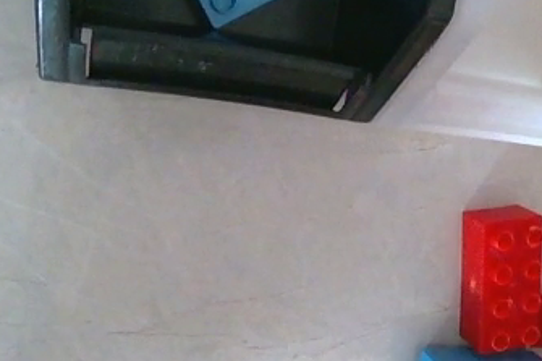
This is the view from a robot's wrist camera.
> Seen through the back of a slide of this image, which side holds the red lego @ [500, 310], left or right?
Left
> Someone facing the camera is told to glance toward the red lego @ [500, 310]. With 12 o'clock straight ahead, should they glance nearer 3 o'clock or 9 o'clock?
9 o'clock
